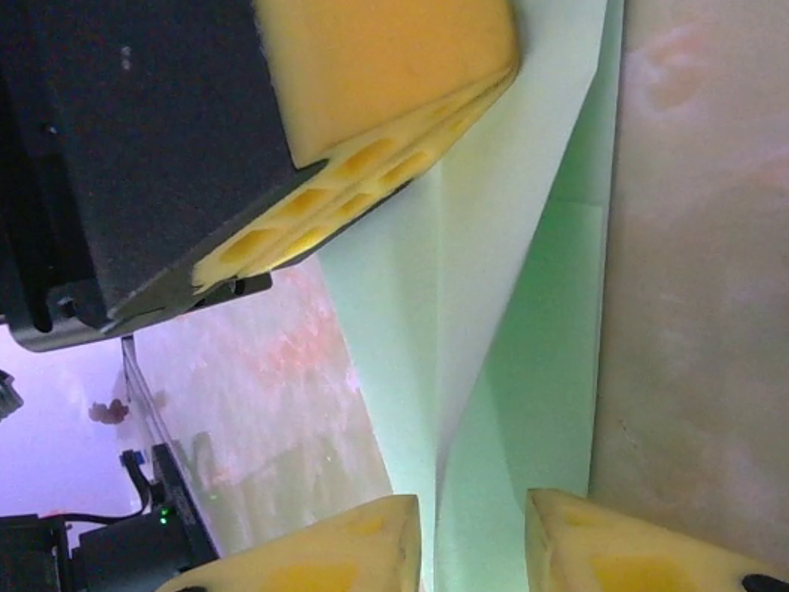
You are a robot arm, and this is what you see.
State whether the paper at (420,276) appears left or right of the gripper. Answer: left
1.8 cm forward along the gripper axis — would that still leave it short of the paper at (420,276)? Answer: yes
